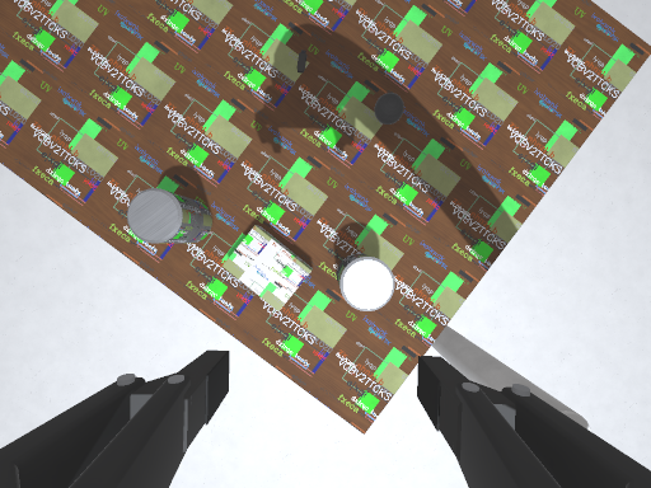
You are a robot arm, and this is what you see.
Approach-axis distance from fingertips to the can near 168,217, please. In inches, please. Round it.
10 in
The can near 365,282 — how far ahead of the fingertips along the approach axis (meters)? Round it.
0.26 m
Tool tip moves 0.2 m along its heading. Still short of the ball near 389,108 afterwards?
yes
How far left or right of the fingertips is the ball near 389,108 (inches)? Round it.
4 in right
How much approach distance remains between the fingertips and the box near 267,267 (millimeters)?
332 mm
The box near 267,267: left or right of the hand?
left
